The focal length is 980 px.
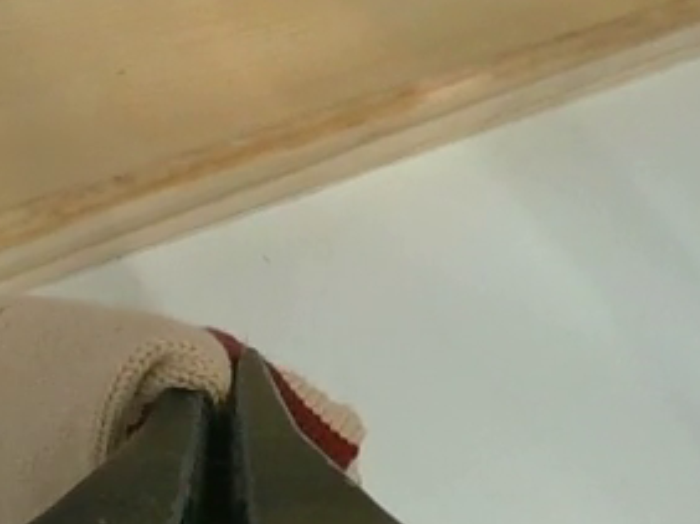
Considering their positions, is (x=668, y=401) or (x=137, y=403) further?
(x=668, y=401)

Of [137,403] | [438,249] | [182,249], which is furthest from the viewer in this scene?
[438,249]

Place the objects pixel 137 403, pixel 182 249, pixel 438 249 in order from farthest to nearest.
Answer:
1. pixel 438 249
2. pixel 182 249
3. pixel 137 403

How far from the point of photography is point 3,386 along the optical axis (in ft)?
0.479

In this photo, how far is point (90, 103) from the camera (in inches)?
18.43

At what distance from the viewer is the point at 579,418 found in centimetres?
48.2

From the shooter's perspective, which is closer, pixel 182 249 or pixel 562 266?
pixel 182 249

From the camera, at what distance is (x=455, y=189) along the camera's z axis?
52.4cm

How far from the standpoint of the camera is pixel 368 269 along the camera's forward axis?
482mm

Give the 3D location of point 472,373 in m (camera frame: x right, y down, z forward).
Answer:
(0.057, 0.053, 0.473)

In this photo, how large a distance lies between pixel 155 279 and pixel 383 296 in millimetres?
112

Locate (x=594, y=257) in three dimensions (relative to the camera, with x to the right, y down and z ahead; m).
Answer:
(0.127, -0.003, 0.533)

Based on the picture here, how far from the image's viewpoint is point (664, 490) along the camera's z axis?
1.568 ft

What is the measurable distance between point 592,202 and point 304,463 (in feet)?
1.542

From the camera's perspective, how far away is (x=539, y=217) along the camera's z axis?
21.05 inches

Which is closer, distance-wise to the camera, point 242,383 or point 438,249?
point 242,383

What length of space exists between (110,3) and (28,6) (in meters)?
0.043

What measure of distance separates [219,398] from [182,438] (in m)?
0.022

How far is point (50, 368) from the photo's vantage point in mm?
143

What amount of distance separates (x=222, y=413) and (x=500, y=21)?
504 millimetres

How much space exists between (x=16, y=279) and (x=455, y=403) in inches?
8.18

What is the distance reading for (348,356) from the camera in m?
0.455

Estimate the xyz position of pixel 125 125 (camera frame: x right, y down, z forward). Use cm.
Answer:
(-11.1, -6.7, 46.8)
